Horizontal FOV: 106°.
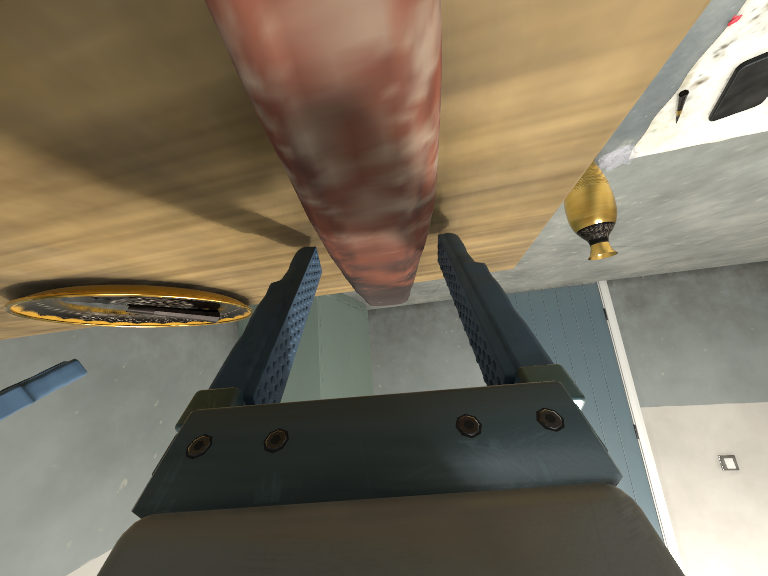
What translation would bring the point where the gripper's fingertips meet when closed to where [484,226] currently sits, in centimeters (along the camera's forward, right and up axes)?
(0.4, 6.2, 1.6)

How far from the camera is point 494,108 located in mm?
87

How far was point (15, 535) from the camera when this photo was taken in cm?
69.7

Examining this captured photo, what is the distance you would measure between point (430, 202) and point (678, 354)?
281.7cm

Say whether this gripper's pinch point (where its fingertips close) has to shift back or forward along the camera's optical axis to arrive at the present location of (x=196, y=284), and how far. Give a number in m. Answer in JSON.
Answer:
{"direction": "forward", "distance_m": 0.068}

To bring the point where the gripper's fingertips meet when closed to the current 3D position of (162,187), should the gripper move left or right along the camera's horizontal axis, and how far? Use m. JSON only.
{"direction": "left", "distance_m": 0.080}

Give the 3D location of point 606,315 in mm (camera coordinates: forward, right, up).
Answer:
(2145, 1635, -202)

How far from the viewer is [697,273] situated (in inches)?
81.67

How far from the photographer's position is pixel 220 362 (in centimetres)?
137.4

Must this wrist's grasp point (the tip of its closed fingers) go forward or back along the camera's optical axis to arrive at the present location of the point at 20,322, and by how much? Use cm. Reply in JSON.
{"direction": "forward", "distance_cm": 14.8}

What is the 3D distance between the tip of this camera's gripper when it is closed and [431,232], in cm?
3.5

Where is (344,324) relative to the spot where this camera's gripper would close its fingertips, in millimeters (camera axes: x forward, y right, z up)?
(1599, -236, -241)

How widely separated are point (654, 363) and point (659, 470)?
68.2 cm

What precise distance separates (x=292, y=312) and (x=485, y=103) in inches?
3.80

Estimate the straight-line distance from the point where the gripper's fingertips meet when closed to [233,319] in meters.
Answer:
0.26

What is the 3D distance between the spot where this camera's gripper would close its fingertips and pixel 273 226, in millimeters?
57

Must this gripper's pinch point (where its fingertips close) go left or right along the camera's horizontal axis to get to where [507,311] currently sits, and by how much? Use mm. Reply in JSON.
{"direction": "right", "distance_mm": 45}

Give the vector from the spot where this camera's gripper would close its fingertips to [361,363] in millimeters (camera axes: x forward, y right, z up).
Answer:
(1817, -150, -533)

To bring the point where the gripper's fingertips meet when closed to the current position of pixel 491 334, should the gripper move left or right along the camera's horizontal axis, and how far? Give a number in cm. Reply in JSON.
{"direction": "right", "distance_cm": 3.7}

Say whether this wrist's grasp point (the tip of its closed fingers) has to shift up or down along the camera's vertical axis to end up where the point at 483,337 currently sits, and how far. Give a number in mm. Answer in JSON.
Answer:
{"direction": "down", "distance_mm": 36}
